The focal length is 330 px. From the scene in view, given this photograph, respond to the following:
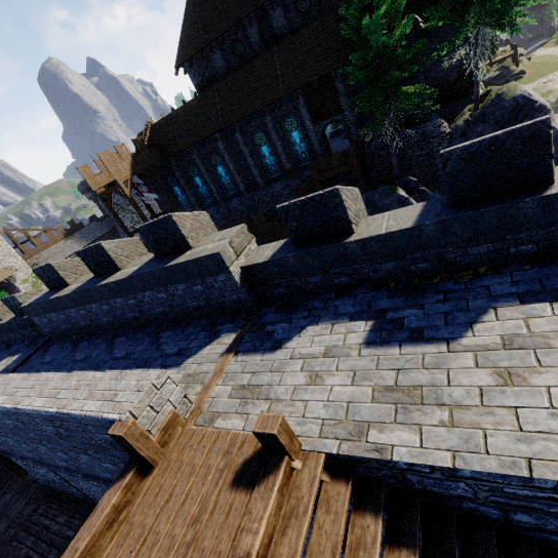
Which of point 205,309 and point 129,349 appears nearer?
point 205,309

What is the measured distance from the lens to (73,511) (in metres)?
13.1

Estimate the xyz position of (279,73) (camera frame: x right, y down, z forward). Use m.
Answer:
(0.03, -15.28, 24.63)

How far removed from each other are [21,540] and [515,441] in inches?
722

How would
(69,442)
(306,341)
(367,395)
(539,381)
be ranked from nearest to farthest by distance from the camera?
(539,381), (367,395), (306,341), (69,442)

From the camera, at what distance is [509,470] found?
3.10 metres

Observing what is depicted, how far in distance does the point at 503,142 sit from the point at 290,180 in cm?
2481

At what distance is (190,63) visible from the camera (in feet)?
93.1

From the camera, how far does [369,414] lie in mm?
4200

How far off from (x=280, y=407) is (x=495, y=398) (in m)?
2.79

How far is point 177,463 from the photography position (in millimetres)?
4675

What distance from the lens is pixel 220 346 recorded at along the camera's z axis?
281 inches

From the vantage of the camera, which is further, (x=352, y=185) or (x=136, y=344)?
(x=352, y=185)

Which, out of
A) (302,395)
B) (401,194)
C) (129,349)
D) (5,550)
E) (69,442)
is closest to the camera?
(302,395)

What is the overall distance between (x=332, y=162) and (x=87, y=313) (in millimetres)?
18910

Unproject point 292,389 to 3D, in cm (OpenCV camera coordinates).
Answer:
(22, 174, 517)

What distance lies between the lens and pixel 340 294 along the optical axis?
22.3 feet

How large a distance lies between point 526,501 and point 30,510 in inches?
750

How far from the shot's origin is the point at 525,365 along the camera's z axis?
12.7 ft

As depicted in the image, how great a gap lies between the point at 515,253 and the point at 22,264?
60.7 metres

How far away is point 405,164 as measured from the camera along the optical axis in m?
24.3

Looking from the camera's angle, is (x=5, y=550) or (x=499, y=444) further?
(x=5, y=550)

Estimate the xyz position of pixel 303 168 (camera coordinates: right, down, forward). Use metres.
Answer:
(2.02, -9.30, 27.85)
